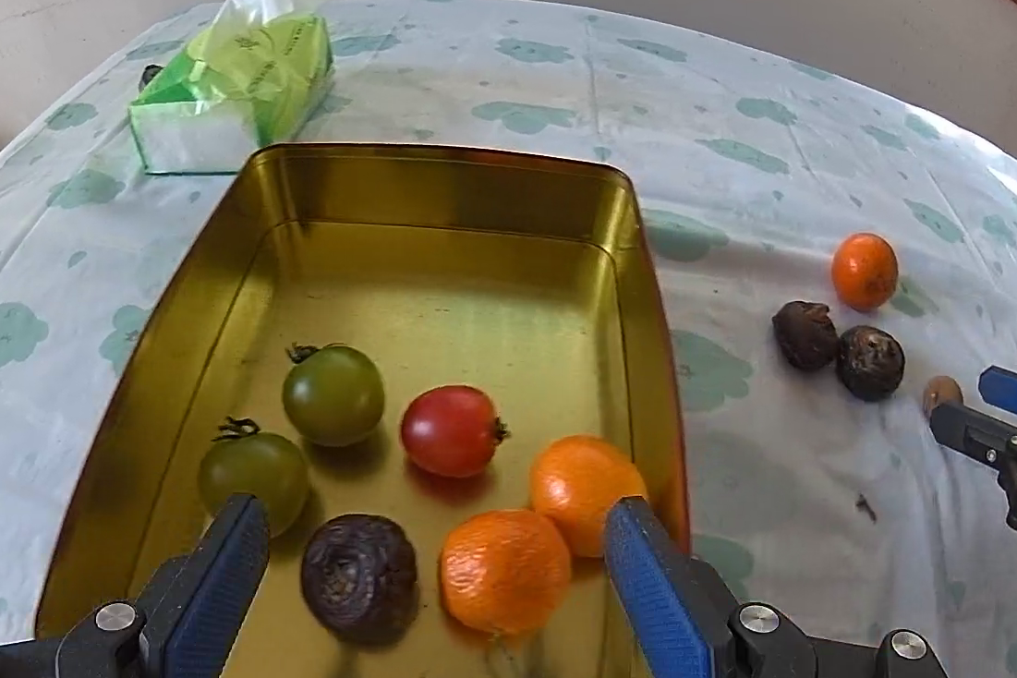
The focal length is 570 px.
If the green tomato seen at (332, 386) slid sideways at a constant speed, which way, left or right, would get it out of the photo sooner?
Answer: left
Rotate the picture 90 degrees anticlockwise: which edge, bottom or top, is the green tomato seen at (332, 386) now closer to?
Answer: bottom
